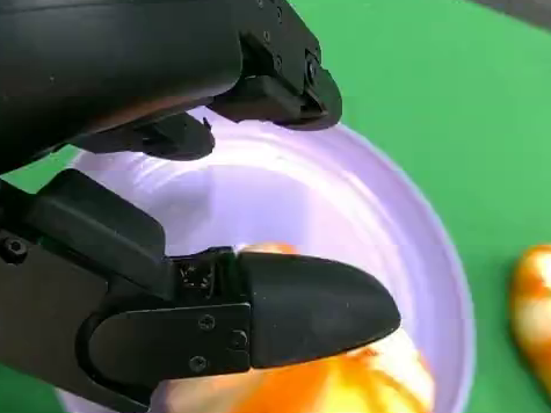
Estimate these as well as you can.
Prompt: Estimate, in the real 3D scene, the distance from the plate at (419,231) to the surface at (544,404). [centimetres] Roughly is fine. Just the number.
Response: 11

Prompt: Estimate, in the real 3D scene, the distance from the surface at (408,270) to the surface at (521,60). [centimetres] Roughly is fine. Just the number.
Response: 31

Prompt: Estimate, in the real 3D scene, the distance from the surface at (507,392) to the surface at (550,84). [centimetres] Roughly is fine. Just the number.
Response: 32

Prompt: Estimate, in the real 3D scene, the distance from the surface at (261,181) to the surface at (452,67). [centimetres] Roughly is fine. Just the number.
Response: 24

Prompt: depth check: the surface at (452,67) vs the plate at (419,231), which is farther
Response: surface at (452,67)

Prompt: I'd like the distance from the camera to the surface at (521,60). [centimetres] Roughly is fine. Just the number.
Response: 44

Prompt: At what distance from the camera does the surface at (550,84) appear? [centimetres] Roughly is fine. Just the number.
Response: 44

